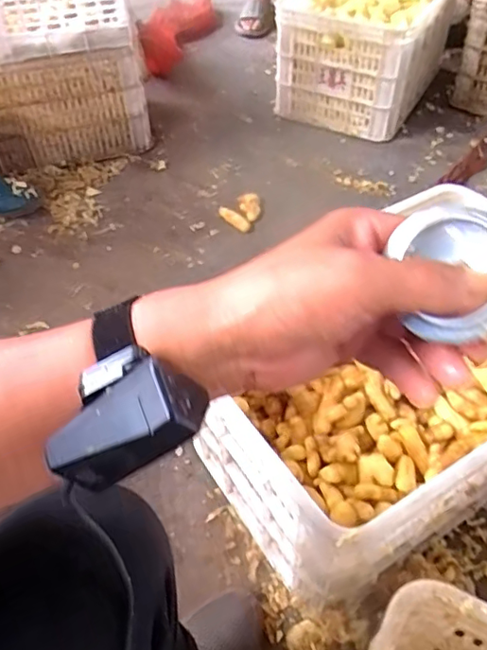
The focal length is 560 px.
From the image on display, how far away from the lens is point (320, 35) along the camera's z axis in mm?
1343

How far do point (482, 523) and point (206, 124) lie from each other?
3.603 feet

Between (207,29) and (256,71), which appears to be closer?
(256,71)

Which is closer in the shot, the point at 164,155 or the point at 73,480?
the point at 73,480

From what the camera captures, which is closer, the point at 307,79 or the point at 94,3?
the point at 94,3

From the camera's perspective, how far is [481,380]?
762mm

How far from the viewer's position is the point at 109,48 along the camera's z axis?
1.214 meters

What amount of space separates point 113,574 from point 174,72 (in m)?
1.493

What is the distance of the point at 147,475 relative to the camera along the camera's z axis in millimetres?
880

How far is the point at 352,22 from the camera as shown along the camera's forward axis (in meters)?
1.351

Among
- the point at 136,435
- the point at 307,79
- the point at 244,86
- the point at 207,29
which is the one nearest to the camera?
the point at 136,435

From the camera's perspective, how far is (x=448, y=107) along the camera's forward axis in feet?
4.983

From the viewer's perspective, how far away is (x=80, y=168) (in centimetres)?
139.7

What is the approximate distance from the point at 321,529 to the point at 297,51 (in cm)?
123.3

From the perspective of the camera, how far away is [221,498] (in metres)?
0.833

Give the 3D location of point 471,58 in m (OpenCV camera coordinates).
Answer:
(0.577, -0.675, 1.409)

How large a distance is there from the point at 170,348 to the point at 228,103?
1.466 meters

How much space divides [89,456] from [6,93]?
4.200ft

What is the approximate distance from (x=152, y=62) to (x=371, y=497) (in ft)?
4.342

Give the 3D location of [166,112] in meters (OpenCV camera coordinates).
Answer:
(-0.210, -0.585, 1.529)

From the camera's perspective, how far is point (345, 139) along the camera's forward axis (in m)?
1.482

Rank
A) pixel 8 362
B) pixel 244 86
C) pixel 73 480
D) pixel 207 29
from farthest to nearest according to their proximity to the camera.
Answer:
pixel 207 29 → pixel 244 86 → pixel 8 362 → pixel 73 480

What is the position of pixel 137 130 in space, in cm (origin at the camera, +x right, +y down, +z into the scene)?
(-27.0, -49.6, 141.7)
